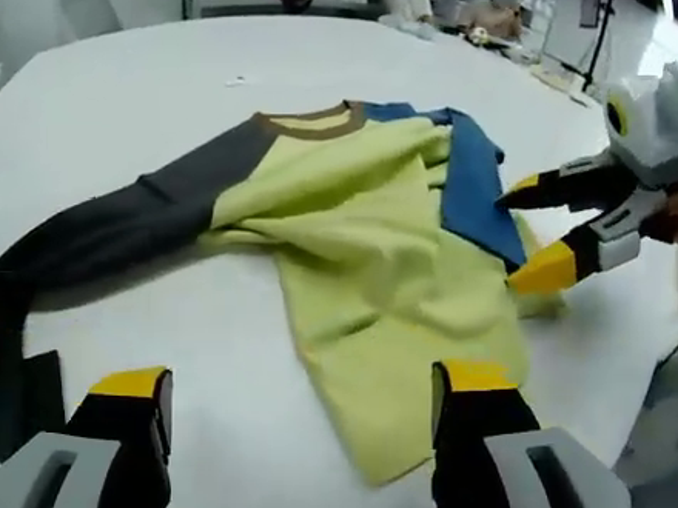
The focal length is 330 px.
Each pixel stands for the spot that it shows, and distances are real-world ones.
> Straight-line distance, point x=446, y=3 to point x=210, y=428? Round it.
approx. 142 in
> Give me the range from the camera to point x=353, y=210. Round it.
approx. 9 in
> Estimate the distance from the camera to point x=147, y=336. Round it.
approx. 6 in
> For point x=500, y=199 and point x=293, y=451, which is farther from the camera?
point x=500, y=199
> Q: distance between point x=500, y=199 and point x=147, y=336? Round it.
approx. 11 in
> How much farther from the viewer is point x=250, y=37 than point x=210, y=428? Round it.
approx. 17 in
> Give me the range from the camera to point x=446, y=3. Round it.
approx. 95 in
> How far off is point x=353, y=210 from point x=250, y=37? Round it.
approx. 23 in
